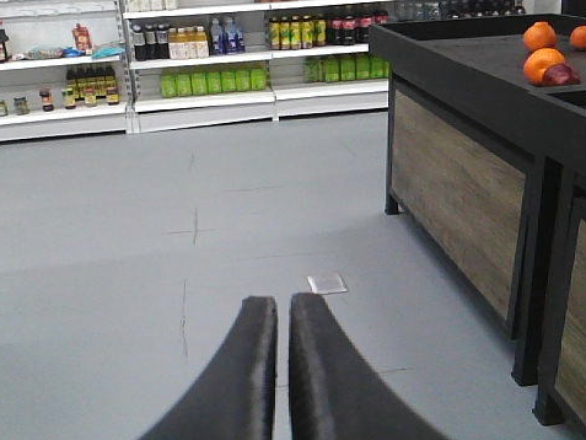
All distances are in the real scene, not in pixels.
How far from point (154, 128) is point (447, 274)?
2.454 m

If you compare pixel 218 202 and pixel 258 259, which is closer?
pixel 258 259

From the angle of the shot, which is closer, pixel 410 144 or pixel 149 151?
pixel 410 144

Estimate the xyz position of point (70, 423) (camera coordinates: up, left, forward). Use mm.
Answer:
(-495, 542, 1509)

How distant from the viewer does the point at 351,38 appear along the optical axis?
4.016m

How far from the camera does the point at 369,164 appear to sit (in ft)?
10.339

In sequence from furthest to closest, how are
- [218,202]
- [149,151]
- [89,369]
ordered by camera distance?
[149,151] → [218,202] → [89,369]

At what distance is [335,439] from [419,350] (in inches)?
67.07

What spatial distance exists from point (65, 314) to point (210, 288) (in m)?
0.467

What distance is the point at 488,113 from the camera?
1.414m

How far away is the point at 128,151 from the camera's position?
354.3 cm

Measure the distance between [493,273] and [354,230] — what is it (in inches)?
34.00

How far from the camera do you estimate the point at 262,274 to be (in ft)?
7.027

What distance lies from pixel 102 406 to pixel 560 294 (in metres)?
1.111

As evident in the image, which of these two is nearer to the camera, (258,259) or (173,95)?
(258,259)

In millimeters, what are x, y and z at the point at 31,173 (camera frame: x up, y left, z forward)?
(250, 1413, 3261)

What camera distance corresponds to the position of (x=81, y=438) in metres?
1.465

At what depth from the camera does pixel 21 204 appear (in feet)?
9.362

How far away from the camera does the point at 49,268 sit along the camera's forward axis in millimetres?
2256

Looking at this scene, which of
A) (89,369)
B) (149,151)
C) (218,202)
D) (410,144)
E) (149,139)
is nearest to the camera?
(89,369)

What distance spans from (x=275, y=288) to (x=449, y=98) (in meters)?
0.840

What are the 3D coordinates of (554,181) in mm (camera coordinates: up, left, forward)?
(83, -551, 1303)

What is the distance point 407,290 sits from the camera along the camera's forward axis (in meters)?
1.992
